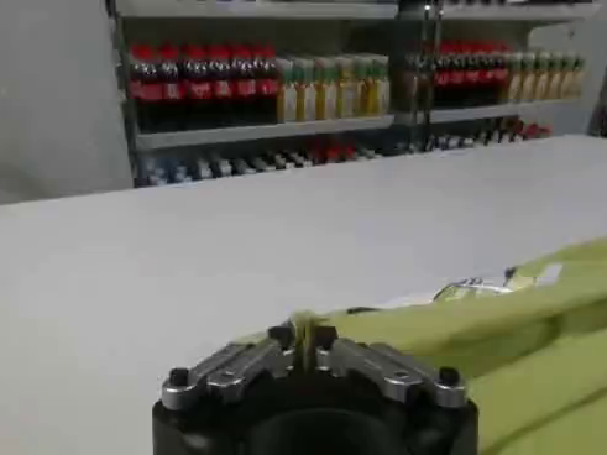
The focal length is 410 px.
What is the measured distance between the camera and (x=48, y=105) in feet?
5.01

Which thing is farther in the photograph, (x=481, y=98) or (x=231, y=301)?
(x=481, y=98)

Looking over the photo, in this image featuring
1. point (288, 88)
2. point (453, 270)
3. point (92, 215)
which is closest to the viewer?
point (453, 270)

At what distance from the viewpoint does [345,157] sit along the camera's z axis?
1.49 metres

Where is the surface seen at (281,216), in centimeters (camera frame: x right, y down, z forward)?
(-2.5, -1.2, 45.3)

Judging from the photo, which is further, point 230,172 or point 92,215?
point 230,172

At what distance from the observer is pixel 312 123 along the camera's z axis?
4.500ft

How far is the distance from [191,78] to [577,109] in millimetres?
2372

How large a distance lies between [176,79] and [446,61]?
3.245 feet

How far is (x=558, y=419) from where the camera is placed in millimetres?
206

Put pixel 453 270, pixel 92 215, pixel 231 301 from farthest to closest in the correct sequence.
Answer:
1. pixel 92 215
2. pixel 453 270
3. pixel 231 301

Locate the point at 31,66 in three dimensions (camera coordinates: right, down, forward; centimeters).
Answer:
(-102.1, -60.6, 146.2)

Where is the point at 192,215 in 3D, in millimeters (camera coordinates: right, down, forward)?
(-126, -13, 455)

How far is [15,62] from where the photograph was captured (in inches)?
56.76

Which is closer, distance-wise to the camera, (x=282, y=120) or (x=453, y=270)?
(x=453, y=270)

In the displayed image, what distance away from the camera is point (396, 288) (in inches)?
12.72

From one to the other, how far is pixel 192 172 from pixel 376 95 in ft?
2.30

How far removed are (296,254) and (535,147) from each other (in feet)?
1.98

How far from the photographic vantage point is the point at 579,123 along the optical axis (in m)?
2.57

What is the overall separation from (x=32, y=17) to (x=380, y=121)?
1.31m

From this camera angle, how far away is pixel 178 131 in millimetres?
1219

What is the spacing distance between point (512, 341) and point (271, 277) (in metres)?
0.18

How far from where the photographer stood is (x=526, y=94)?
1.76 metres
